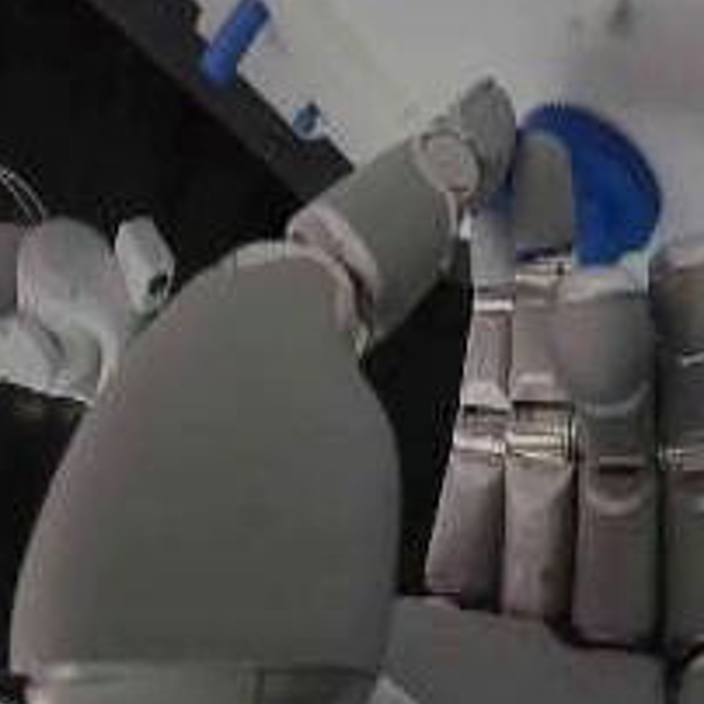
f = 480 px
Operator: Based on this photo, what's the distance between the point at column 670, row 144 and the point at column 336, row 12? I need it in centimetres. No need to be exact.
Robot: 14 centimetres
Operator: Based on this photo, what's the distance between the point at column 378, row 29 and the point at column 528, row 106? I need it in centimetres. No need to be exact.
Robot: 7 centimetres
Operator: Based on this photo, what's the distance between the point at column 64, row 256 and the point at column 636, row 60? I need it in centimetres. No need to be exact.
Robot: 38 centimetres
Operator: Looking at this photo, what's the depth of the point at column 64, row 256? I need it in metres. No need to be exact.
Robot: 0.33 metres
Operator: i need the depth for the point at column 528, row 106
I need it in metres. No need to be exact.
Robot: 0.16 metres
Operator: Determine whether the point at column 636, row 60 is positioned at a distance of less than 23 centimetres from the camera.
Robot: Yes
